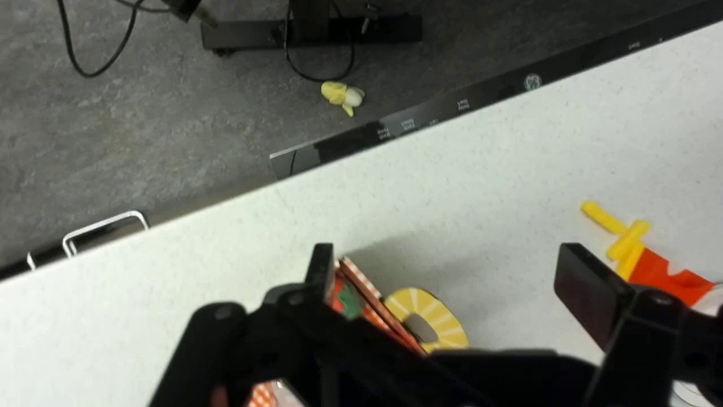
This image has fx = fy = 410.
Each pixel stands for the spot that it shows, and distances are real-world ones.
Euclidean distance the spot at (664, 88) to the spot at (205, 354): 50.4 centimeters.
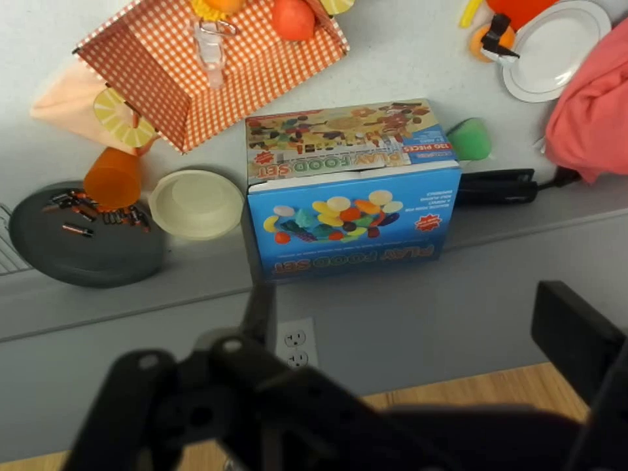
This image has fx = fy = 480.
Euclidean distance the spot at (403, 248) to the spot at (284, 31): 34.5 centimeters.
